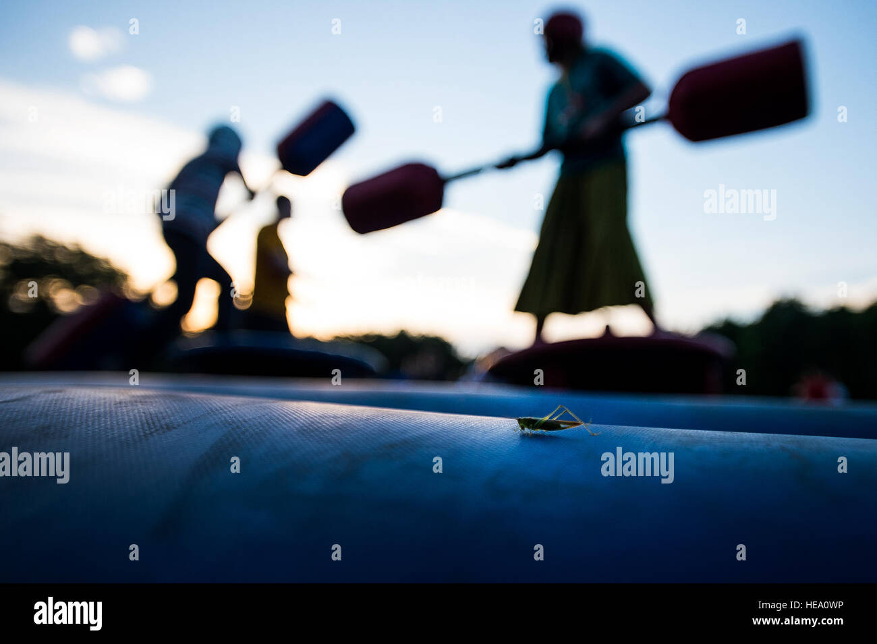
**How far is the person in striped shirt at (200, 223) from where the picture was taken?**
395.2 centimeters

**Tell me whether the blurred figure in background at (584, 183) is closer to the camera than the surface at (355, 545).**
No

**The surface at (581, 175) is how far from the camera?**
299.4 centimeters

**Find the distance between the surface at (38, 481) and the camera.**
92.0 centimeters

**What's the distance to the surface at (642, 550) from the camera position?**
89.2 centimeters

